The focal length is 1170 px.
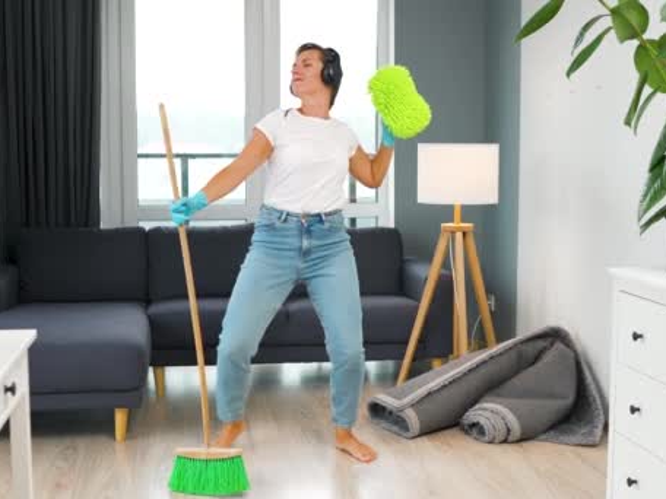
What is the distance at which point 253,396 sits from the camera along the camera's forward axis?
511 cm

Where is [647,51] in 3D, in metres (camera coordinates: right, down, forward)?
(0.80, -0.50, 2.94)

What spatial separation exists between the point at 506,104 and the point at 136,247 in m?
1.94

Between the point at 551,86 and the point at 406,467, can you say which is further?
the point at 551,86

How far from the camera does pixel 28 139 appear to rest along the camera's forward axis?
18.8ft

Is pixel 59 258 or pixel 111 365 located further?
pixel 59 258

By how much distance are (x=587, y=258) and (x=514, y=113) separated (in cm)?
113

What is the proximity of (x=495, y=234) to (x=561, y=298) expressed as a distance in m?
0.95

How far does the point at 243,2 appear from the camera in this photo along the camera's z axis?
19.9 ft

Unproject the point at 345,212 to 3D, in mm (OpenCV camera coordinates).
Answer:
(67, -200, 6273)

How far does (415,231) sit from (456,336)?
1039 mm

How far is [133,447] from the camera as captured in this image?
428 cm

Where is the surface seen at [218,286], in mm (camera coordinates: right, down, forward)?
(-541, 176, 5519)

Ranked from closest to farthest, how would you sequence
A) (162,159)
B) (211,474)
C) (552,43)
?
(211,474), (552,43), (162,159)

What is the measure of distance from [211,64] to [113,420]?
7.11 ft

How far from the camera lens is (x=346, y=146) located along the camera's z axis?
4090mm

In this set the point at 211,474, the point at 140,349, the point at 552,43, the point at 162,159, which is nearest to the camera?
the point at 211,474

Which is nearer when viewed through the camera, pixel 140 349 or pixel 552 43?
pixel 140 349

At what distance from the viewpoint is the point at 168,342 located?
5.00m

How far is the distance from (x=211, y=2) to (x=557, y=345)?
8.59ft

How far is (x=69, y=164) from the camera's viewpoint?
577 cm

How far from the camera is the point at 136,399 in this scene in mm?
4314

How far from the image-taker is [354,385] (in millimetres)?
4093
